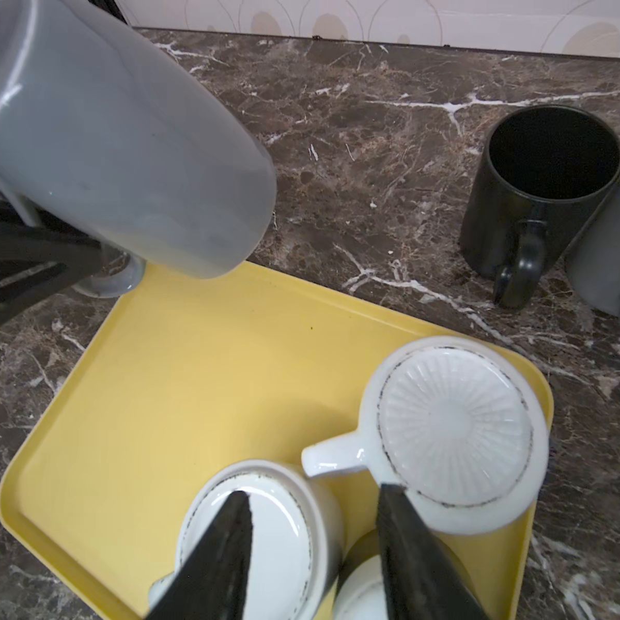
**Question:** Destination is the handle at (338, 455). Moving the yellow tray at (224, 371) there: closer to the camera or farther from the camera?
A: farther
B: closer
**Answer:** B

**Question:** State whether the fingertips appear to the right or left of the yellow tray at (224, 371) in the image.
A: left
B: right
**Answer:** B

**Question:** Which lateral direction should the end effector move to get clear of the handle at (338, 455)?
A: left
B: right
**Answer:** A

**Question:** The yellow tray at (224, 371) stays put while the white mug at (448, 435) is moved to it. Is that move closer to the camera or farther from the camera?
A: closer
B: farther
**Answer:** B

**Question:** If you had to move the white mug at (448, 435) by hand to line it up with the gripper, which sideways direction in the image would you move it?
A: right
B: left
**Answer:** B

